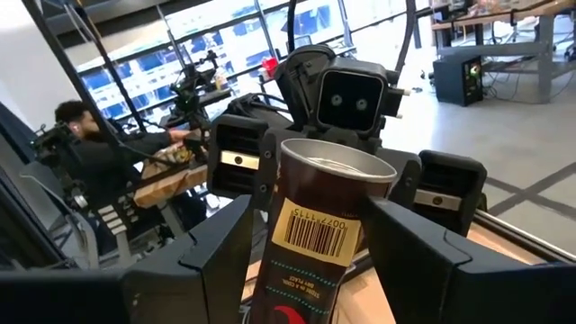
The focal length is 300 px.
How far do I need to slide sideways to line up with the dark cup?
right: 0.4 centimetres

The dark cup is how far from the camera?
10.0 centimetres

